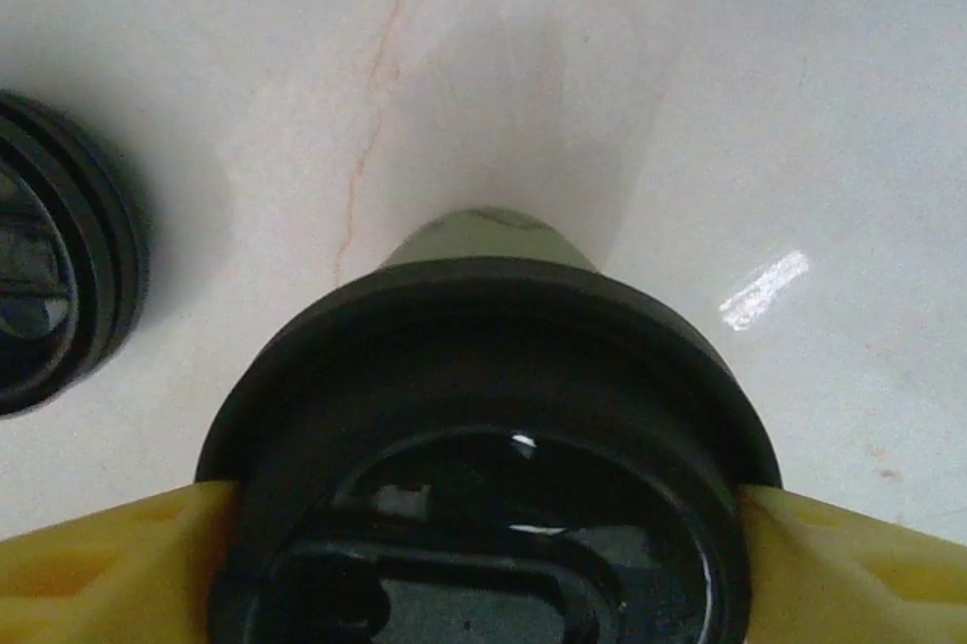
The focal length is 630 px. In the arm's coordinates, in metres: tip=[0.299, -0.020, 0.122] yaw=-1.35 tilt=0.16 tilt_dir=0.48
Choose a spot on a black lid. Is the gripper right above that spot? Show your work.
Black lid: at (59, 267)
Where the gripper would land: (487, 515)
Offset right in the picture ≈ -0.121 m
Offset up in the picture ≈ 0.015 m
Picture right, in the arm's axes = (cos(yaw), sin(yaw)) = (cos(-1.35), sin(-1.35)) = (0.219, -0.976)
Picture up, in the arm's axes = (-sin(yaw), cos(yaw)) = (0.976, 0.219)
Move = offset right × picture right + offset up × picture up = -0.121 × (0.219, -0.976) + 0.015 × (0.976, 0.219) = (-0.012, 0.121) m
Goal = tip + move = (0.299, -0.020) + (-0.012, 0.121) = (0.287, 0.101) m
Length of the move = √((-0.012)² + 0.121²) = 0.122 m
Lined up (within 0.02 m)? 0.122 ≥ 0.02, so no
